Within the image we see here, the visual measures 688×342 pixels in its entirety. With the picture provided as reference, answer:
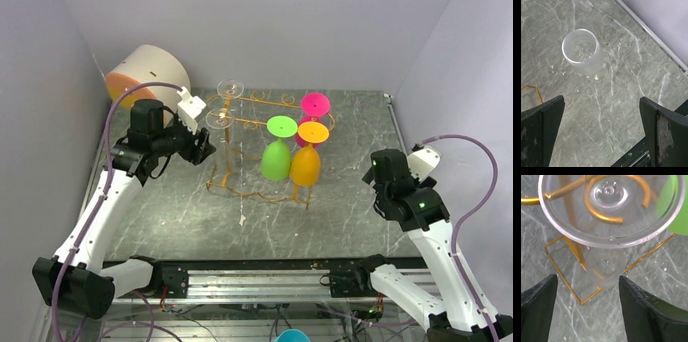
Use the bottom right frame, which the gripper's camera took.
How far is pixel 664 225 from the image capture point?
7.5 cm

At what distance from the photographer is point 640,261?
1.423ft

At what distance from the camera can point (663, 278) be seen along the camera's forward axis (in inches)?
16.86

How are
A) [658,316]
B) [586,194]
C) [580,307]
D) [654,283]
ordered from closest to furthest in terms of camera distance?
[658,316]
[586,194]
[580,307]
[654,283]

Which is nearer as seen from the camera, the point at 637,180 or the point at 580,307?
the point at 637,180

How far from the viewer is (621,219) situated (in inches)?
3.26

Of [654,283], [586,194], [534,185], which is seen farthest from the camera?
[534,185]

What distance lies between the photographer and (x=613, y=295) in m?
0.407

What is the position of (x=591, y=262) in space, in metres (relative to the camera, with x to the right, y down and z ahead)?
(-0.033, 0.009, 0.419)

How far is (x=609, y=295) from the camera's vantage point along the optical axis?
40.6 centimetres

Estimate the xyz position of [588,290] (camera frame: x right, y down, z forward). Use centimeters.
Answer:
(-3.9, 7.6, 40.4)

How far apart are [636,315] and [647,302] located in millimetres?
12

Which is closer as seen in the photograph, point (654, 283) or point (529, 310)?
point (529, 310)

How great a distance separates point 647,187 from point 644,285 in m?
0.354

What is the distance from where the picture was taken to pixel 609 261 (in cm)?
42.5

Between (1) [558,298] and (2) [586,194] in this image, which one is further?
(1) [558,298]

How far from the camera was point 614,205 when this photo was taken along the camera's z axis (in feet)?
0.286

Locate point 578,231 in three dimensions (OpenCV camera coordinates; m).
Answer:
(-0.012, -0.013, 0.081)

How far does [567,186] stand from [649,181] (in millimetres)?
43

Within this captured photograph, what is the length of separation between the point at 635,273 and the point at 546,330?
13.11 inches

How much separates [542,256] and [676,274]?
333 millimetres

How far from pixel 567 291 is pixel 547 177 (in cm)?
33.7

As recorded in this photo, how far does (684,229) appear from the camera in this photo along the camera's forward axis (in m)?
0.246
